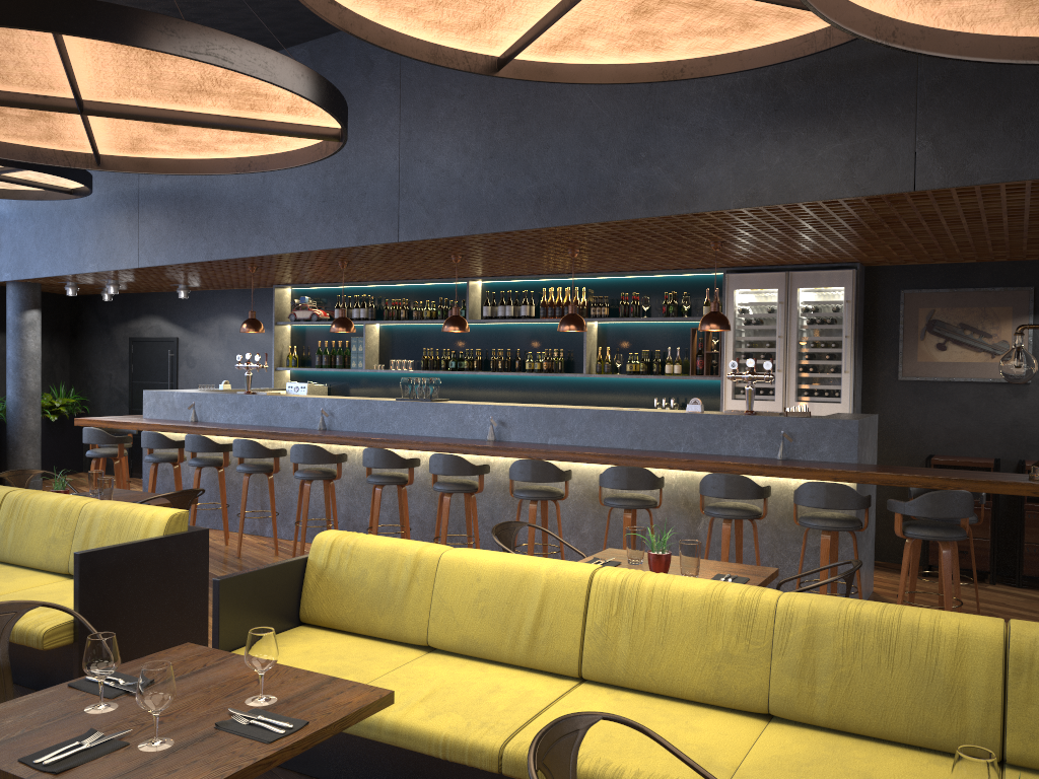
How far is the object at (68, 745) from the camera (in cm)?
225.8
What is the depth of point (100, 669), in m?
2.476
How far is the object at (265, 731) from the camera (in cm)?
243.1
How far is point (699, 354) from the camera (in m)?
8.792
